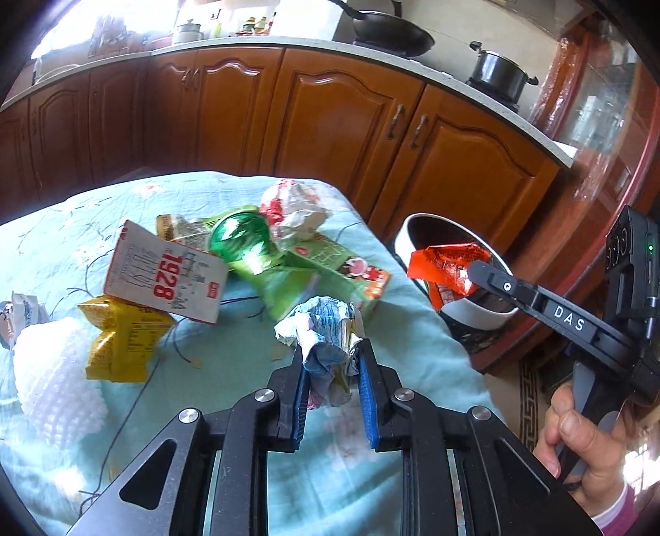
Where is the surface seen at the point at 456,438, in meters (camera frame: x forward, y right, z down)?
(0.063, 0.038, 0.049)

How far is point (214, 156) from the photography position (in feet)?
3.093

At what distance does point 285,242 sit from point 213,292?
7.7cm

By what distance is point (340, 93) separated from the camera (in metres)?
0.657

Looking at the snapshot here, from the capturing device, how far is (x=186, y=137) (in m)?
0.896

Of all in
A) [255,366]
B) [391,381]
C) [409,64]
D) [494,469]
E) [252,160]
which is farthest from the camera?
[252,160]

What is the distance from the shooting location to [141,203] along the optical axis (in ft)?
0.887

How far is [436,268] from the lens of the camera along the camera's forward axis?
187 mm

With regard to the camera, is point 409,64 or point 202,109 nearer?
point 409,64

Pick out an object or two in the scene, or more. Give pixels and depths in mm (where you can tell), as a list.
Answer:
- pot (500,71)
- table cloth (199,379): 165 mm
- green can (243,243): 191 mm
- yellow packet (123,337): 121 mm
- wok (392,32)
- white bin (487,313): 273 mm

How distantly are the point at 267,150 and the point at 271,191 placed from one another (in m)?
0.772

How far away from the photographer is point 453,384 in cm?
20.5

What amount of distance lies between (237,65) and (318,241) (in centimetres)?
90.4

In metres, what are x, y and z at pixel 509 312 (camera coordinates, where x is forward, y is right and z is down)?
(0.289, 0.236, 0.045)

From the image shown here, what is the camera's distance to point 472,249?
0.603 feet

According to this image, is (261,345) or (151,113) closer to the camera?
(261,345)

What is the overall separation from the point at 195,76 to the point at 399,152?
2.808 feet

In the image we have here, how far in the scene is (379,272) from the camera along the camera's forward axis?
232 millimetres
